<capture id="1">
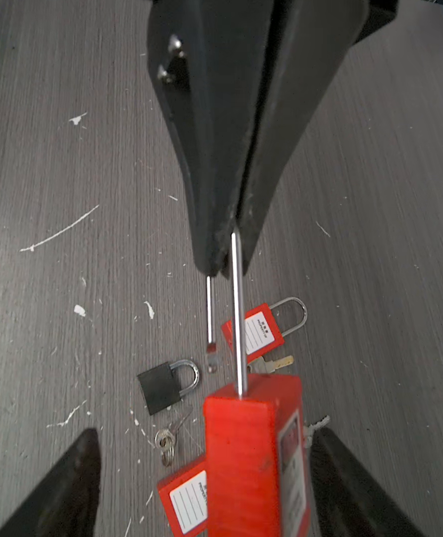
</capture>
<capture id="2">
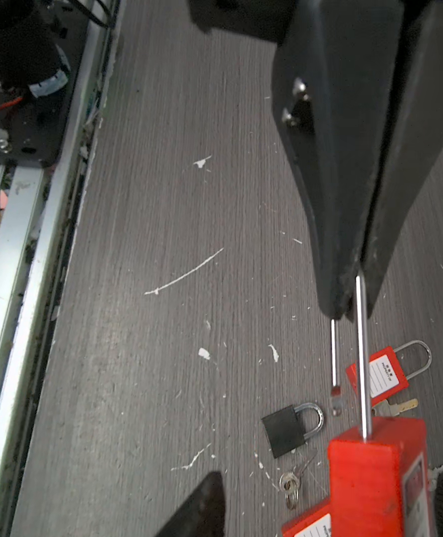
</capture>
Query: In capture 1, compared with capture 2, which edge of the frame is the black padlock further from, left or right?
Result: right
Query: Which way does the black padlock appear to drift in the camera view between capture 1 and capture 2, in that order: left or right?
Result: right
